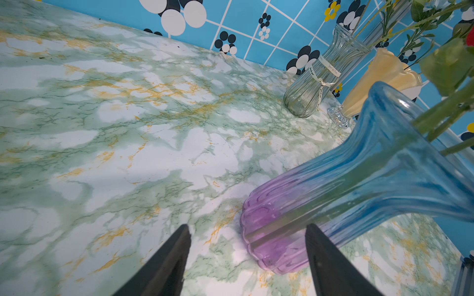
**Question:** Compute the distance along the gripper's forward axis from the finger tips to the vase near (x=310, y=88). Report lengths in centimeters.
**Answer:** About 39.0cm, forward only.

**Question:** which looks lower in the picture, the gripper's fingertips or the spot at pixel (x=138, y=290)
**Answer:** The spot at pixel (x=138, y=290) is lower in the picture.

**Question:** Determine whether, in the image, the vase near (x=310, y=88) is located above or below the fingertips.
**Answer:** The vase near (x=310, y=88) appears above the fingertips in the image.

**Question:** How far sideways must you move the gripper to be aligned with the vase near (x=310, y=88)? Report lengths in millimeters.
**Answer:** Approximately 174mm to the right.

